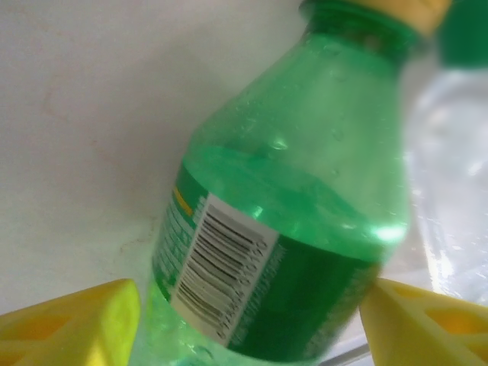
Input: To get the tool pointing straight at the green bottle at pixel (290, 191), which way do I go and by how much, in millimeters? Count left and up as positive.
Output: [-8, 42]
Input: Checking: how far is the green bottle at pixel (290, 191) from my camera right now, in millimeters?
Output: 65
